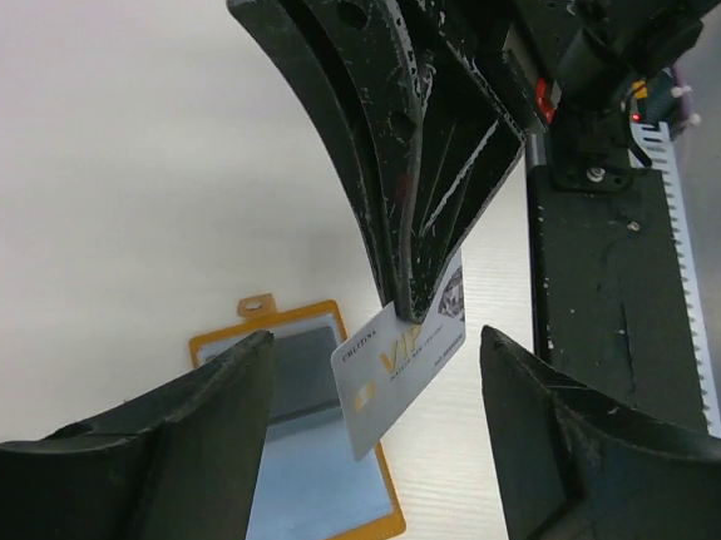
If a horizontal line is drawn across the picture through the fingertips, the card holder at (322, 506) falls below it.
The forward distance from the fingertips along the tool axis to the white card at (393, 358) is 1.7 centimeters.
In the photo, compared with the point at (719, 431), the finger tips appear higher.
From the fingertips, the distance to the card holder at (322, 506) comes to 19.5 centimeters.
